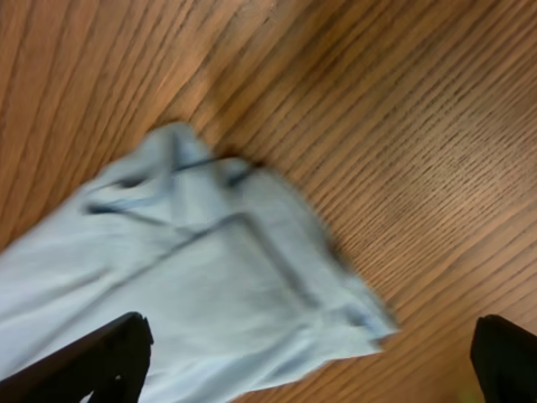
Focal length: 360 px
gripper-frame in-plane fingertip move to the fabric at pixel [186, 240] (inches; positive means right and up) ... -2.7, -1.2
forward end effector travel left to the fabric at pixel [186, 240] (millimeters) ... 98
